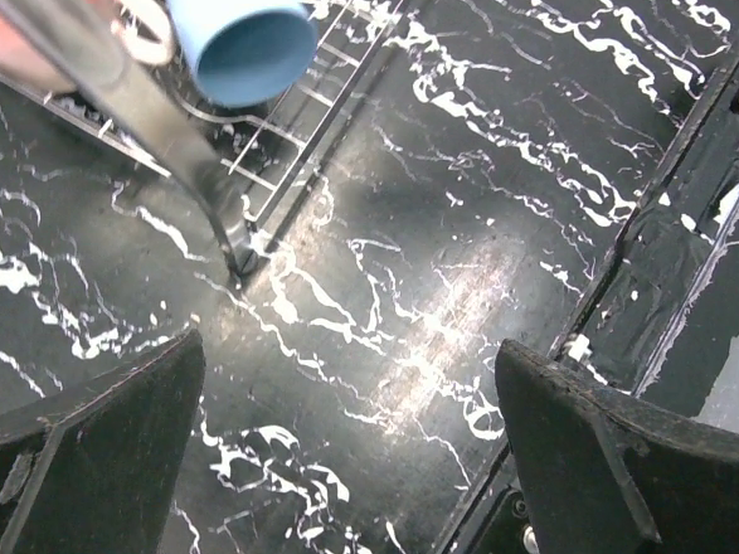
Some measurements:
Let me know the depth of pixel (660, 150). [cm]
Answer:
Along the camera's viewing axis, pixel (660, 150) is 45.0 cm out.
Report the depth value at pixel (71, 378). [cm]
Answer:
The camera sees pixel (71, 378) at a depth of 32.1 cm.
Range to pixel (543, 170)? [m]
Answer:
Pixel (543, 170) is at a depth of 0.422 m.
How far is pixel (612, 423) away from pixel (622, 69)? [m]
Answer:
A straight line from pixel (612, 423) to pixel (622, 69) would be 0.472 m long.
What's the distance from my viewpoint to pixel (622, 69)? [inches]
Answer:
In camera coordinates, pixel (622, 69) has a depth of 18.1 in.
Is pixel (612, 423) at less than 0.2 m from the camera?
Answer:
yes
